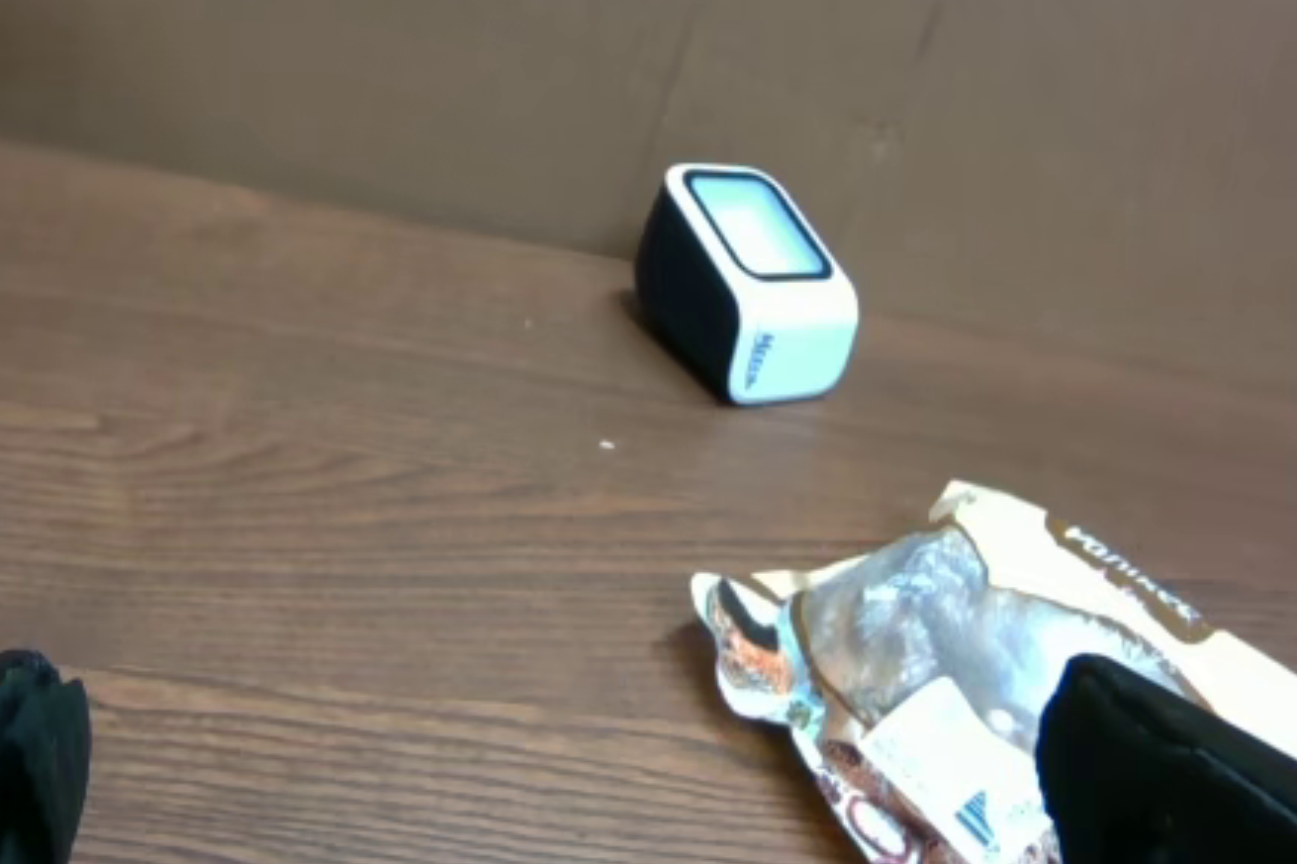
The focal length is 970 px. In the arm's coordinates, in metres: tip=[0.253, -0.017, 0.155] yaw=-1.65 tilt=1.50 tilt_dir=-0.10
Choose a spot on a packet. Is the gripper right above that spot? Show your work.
Packet: pixel (897, 651)
Where the gripper would land: below the picture
Gap right in the picture ~ 0.163 m
Gap up in the picture ~ 0.168 m
Picture right, in the arm's axes = (cos(yaw), sin(yaw)) = (cos(-1.65), sin(-1.65)) = (-0.079, -0.997)
Picture up, in the arm's axes = (-sin(yaw), cos(yaw)) = (0.997, -0.079)
Move = gap right * picture right + gap up * picture up = 0.163 * (-0.079, -0.997) + 0.168 * (0.997, -0.079) = (0.155, -0.176) m
New position = tip + move = (0.253, -0.017) + (0.155, -0.176) = (0.408, -0.193) m
Distance to move = sqrt(0.155**2 + (-0.176)**2) = 0.235 m
Lined up (within 0.02 m)? 0.235 >= 0.02, so no
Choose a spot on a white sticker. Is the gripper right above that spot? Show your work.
White sticker: pixel (963, 776)
Where the gripper would land: below the picture
Gap right in the picture ~ 0.169 m
Gap up in the picture ~ 0.121 m
Picture right, in the arm's axes = (cos(yaw), sin(yaw)) = (cos(-1.65), sin(-1.65)) = (-0.079, -0.997)
Picture up, in the arm's axes = (-sin(yaw), cos(yaw)) = (0.997, -0.079)
Move = gap right * picture right + gap up * picture up = 0.169 * (-0.079, -0.997) + 0.121 * (0.997, -0.079) = (0.107, -0.178) m
New position = tip + move = (0.253, -0.017) + (0.107, -0.178) = (0.360, -0.195) m
Distance to move = sqrt(0.107**2 + (-0.178)**2) = 0.208 m
Lined up (within 0.02 m)? 0.208 >= 0.02, so no
